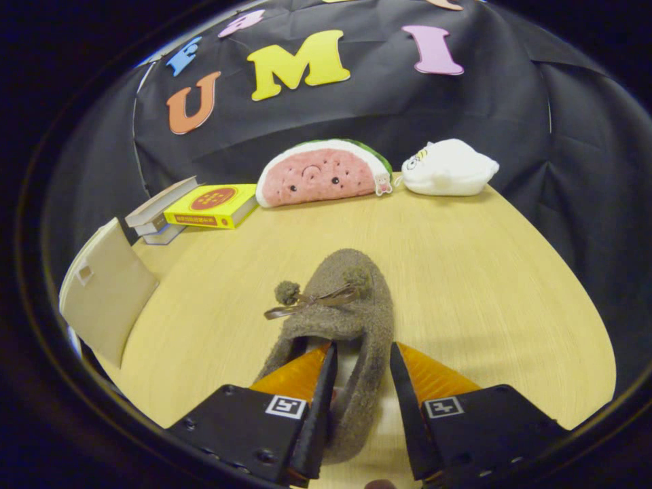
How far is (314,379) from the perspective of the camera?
0.305ft

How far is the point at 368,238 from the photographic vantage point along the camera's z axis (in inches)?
12.03

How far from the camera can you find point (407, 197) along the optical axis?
0.404 m

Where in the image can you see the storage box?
(106, 292)

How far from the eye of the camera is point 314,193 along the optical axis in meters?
0.453

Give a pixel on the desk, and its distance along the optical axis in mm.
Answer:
(475, 285), 182 mm

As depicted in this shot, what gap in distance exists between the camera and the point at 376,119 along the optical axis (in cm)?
57.7

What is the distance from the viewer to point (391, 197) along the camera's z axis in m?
0.417

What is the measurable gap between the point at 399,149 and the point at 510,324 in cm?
67.1

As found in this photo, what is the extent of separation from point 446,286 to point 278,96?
2.640 feet

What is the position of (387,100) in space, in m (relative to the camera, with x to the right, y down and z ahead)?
(0.160, -0.527, 0.524)

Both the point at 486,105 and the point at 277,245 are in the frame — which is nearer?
the point at 277,245

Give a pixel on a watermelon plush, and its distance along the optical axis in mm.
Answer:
[322,173], 425 mm

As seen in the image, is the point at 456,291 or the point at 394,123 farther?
the point at 394,123

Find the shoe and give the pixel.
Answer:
(346,319)

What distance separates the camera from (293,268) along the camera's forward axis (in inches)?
11.11

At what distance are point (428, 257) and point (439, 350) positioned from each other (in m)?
0.136

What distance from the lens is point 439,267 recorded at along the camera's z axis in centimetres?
22.1

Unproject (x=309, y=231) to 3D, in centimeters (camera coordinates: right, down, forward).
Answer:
(-2.8, -2.4, 36.0)

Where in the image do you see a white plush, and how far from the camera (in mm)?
[449,168], 330 mm

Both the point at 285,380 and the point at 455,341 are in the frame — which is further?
the point at 455,341

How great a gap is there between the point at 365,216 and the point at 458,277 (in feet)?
0.666
